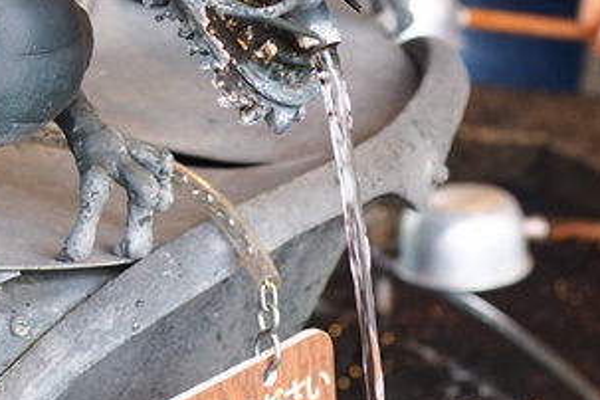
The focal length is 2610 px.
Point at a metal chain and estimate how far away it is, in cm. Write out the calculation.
Pixel: (248, 260)
Edges: (181, 163), (280, 365)
Span in pixels = √((280 - 181)² + (365 - 163)²) = 225 px
Actual span ≈ 12.0 cm
Depth = focal length · actual span / span in pixels = 2610 · 12.0 / 225 = 139.2 cm
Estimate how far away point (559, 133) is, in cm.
260.9
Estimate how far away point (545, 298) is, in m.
2.263
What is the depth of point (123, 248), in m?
1.386
